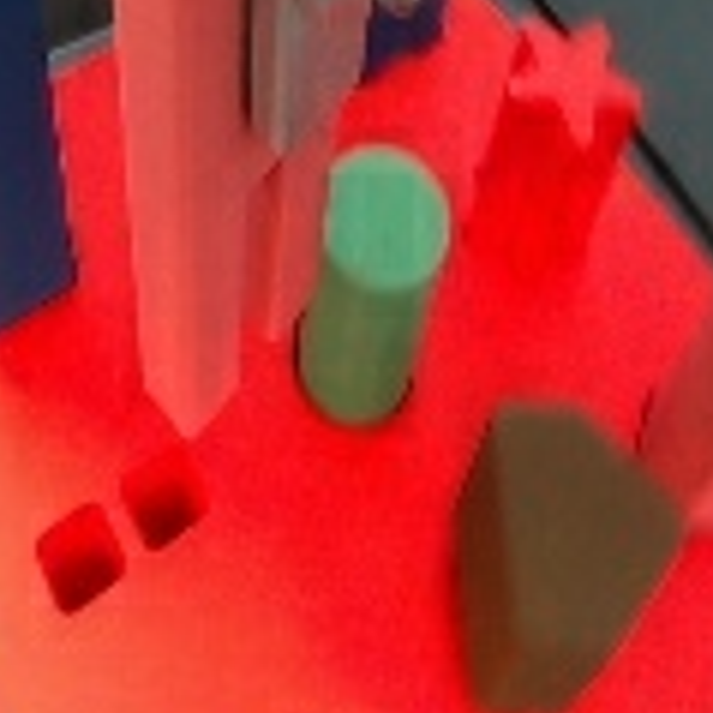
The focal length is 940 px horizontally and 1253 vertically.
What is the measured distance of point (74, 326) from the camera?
0.264 meters

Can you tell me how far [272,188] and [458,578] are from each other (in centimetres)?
10.2

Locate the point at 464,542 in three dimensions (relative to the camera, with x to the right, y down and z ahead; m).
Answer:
(0.025, 0.033, 0.236)

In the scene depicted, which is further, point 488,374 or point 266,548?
point 488,374

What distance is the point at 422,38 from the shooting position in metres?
0.322

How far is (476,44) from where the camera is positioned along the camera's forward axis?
0.331m

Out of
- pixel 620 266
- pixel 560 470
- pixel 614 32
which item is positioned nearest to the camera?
pixel 560 470

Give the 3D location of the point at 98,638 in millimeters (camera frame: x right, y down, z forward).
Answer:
(-64, 52, 231)

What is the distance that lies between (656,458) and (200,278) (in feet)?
0.502

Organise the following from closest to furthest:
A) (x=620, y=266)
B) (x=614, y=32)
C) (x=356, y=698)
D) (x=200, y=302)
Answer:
1. (x=200, y=302)
2. (x=356, y=698)
3. (x=620, y=266)
4. (x=614, y=32)

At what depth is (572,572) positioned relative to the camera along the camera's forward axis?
20.3cm

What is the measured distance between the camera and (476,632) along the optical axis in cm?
22.7

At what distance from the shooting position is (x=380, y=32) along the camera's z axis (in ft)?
1.005

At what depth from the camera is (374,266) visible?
225mm

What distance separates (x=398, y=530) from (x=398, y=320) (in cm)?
4.6

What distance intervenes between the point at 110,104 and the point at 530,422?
162mm

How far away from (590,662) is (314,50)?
11.8 centimetres

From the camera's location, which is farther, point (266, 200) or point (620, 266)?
point (620, 266)

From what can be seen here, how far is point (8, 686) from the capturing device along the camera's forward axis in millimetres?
223

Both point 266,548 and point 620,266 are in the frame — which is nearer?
point 266,548

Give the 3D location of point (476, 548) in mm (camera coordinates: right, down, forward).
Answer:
(26, 32, 227)

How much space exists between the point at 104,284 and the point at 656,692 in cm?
16.6

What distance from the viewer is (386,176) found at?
236 millimetres
